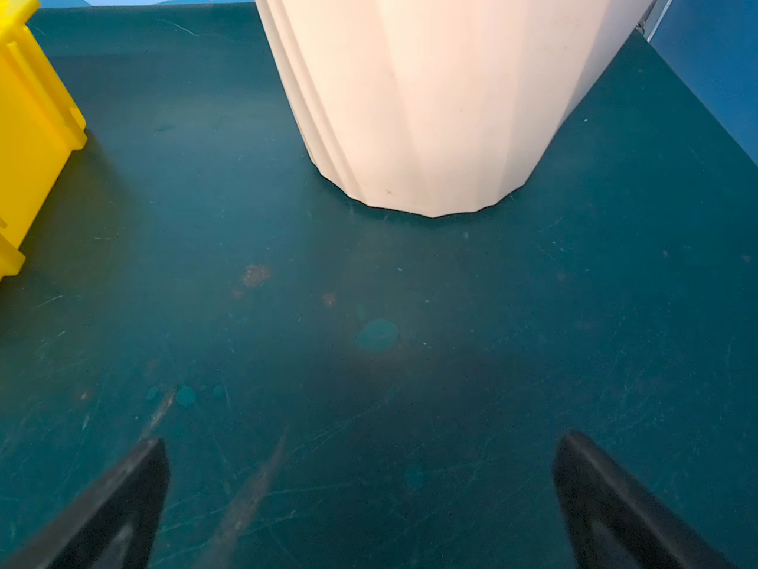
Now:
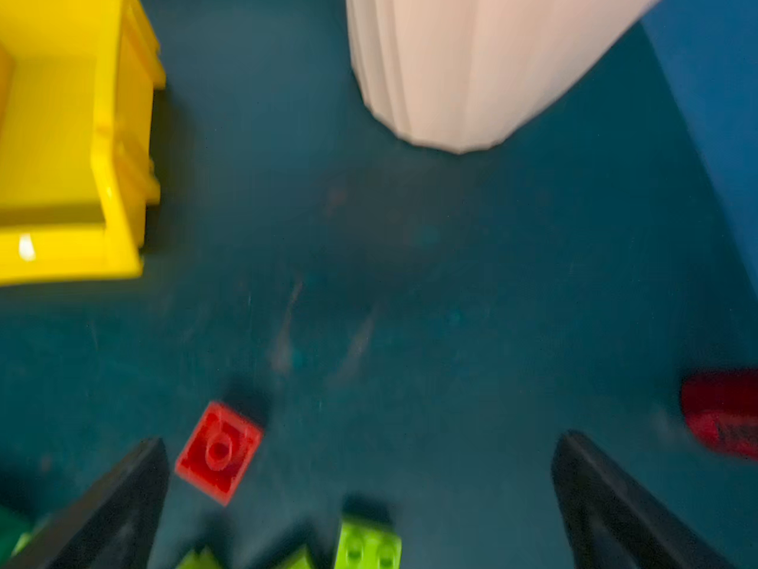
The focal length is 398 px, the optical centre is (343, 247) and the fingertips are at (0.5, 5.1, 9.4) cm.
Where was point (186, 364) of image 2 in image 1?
out of view
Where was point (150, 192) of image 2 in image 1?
out of view
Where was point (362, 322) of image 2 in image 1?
[251, 474]
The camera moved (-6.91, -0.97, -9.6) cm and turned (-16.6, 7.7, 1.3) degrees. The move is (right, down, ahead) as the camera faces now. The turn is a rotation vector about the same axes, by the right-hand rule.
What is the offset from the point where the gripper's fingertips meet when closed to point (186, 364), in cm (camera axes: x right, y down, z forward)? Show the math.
Match in image 1: out of view, so can't triangulate
Estimated depth: about 24.5 cm
Right of the camera: about -9.6 cm
Down from the camera: about 6.8 cm
From the fingertips = (right, down, depth) - fingertips = (-9.6, 6.8, 24.5) - (0.5, 5.1, 9.4) = (-10.1, 1.7, 15.1) cm
Would closing now pinch that exact spot? no
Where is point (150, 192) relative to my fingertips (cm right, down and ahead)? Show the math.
Match in image 1: out of view, so can't triangulate
Estimated depth: about 26.2 cm
Right of the camera: about -12.7 cm
Down from the camera: about -3.3 cm
From the fingertips = (right, down, depth) - fingertips = (-12.7, -3.3, 26.2) - (0.5, 5.1, 9.4) = (-13.2, -8.4, 16.8) cm
Would closing now pinch that exact spot? no
